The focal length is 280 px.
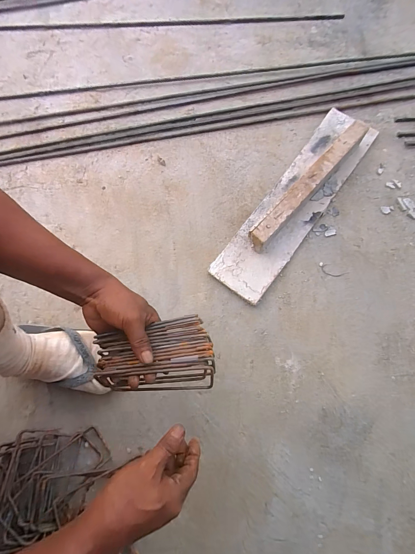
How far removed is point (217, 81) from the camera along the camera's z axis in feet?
2.643

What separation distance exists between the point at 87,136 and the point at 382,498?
1.037 metres

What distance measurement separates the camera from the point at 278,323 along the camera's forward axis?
1.930 ft

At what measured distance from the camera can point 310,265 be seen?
0.622 meters

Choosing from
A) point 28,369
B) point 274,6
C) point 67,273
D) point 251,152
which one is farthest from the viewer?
point 274,6

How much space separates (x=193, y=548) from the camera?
48.1 centimetres

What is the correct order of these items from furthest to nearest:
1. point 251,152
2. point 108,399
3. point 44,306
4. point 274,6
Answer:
point 274,6 > point 251,152 > point 44,306 > point 108,399

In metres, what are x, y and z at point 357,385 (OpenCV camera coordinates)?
(0.295, 0.213, 0.545)

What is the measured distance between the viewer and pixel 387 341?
1.875ft

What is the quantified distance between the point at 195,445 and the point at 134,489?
0.101m

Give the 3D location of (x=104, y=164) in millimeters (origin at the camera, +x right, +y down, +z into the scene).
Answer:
(-271, -297, 731)

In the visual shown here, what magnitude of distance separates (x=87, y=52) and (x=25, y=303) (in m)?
0.842

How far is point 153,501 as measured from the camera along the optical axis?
27.8 cm

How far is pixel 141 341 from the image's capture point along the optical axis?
0.350m

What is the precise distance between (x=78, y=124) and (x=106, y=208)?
11.66 inches

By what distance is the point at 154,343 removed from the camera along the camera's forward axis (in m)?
0.377

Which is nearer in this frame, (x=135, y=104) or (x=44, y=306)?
(x=44, y=306)

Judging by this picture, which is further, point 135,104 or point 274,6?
point 274,6

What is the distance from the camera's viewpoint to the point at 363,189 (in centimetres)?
67.6

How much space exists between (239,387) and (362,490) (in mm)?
272

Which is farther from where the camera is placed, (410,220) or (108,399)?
(410,220)

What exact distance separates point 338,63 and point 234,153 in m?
0.432

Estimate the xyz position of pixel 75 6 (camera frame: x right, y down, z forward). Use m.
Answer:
(-0.472, -0.969, 0.994)
